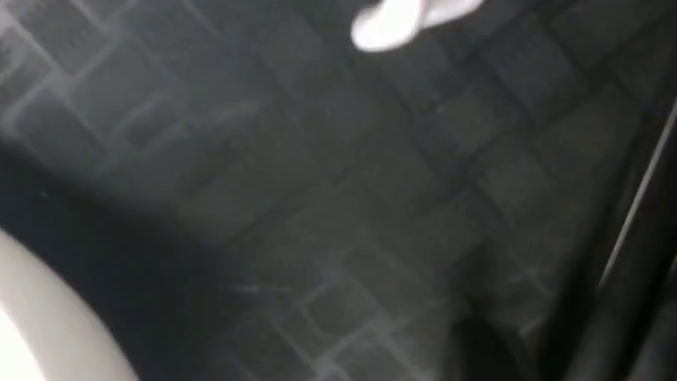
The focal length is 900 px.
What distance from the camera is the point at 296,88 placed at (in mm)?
104

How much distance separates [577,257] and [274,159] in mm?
38

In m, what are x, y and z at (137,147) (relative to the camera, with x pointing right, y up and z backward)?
(-0.024, 0.005, -0.107)

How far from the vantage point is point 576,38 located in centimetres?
10.3

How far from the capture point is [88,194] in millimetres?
109

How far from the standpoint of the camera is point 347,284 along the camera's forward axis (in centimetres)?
11.3

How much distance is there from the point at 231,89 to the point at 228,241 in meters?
0.019

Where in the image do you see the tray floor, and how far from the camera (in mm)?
[100, 46], 102 mm

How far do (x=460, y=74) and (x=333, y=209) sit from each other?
2.2cm

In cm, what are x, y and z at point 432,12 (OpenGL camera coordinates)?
(1.0, 1.9, -9.6)

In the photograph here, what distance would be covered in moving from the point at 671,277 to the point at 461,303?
0.024 meters

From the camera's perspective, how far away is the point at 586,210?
111 millimetres

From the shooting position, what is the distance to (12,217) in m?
0.110

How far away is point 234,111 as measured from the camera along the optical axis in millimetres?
105

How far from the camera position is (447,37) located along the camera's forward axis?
0.103 metres
